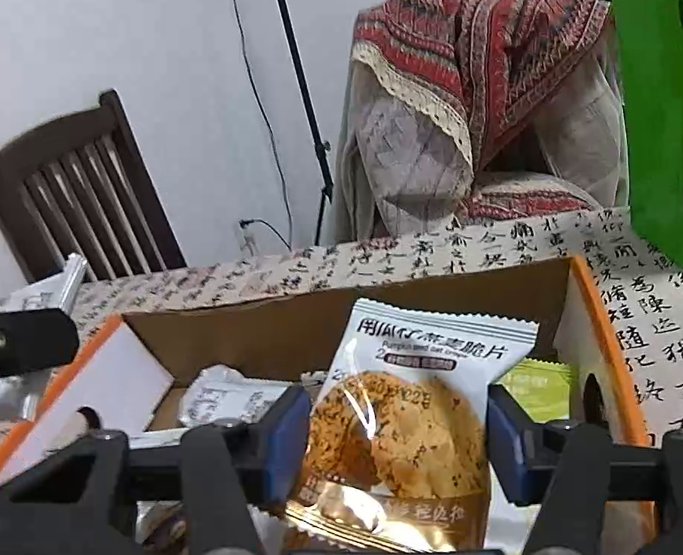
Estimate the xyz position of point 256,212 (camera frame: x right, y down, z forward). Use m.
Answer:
(-0.270, -0.202, 1.733)

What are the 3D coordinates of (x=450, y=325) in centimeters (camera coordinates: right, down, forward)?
(3.0, 1.3, 15.4)

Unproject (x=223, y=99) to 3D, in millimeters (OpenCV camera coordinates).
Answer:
(-364, -534, 1607)

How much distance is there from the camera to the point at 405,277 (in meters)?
0.497

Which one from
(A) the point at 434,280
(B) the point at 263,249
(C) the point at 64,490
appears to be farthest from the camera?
(B) the point at 263,249

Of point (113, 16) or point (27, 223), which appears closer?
point (27, 223)

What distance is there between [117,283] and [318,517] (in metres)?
0.626

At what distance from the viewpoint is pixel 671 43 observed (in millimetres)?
308

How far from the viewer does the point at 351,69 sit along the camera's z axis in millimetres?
1087

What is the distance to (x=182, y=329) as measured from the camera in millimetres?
399

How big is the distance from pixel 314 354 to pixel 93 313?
1.169ft

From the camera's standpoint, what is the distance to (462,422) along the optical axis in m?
0.137

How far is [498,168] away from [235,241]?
833 mm

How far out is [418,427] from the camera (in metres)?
0.139

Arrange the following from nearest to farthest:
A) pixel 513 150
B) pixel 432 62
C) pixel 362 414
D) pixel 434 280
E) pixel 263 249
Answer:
pixel 362 414
pixel 434 280
pixel 432 62
pixel 513 150
pixel 263 249

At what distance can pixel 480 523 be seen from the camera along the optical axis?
0.121m

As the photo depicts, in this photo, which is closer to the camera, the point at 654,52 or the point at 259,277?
the point at 654,52

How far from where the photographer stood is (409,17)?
102.0 cm

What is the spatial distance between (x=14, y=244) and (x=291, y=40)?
1022 mm

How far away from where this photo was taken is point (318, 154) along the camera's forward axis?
1.705 meters

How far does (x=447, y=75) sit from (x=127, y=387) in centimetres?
79.4

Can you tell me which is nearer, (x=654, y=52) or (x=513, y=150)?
(x=654, y=52)

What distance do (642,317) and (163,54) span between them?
134.3cm
